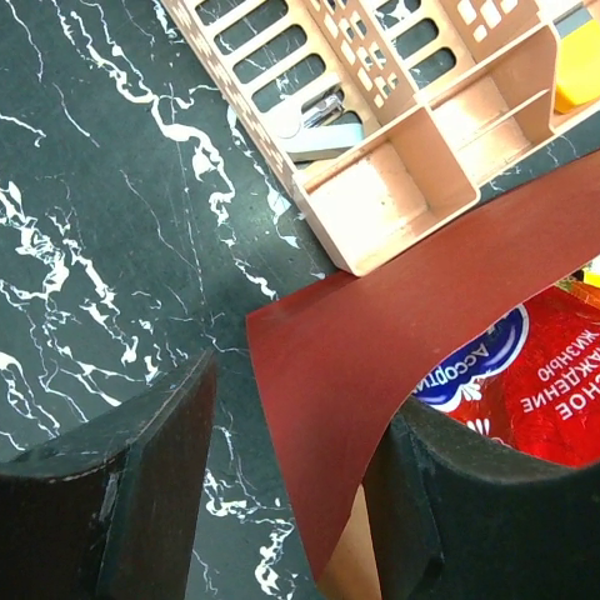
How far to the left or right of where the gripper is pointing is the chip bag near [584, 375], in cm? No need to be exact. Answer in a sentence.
It comes to 15 centimeters to the right.

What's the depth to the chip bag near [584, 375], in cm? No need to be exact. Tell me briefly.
Depth: 24 centimeters.

